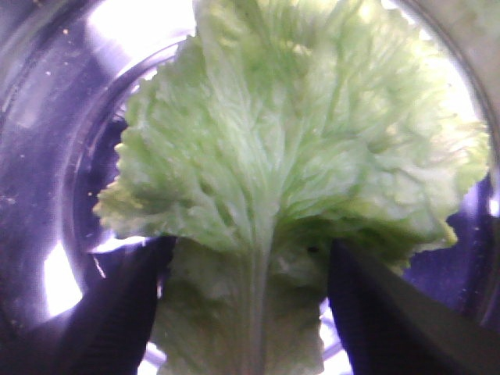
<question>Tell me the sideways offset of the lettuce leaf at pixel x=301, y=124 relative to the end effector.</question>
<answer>right by 0.7 in</answer>
